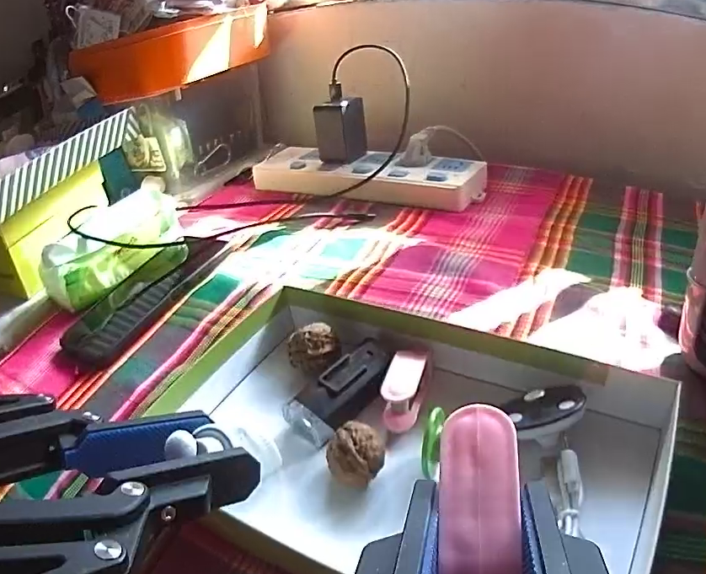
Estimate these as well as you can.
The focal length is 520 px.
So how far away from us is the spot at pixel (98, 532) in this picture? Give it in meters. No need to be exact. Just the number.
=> 0.11
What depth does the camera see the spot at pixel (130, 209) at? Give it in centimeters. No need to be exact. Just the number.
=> 46
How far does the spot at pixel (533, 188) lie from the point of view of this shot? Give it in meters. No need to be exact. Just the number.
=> 0.50
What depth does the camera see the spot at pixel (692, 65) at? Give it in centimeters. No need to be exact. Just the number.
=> 41
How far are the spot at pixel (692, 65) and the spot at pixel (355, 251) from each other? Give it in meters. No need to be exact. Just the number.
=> 0.39
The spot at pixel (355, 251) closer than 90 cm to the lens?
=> yes
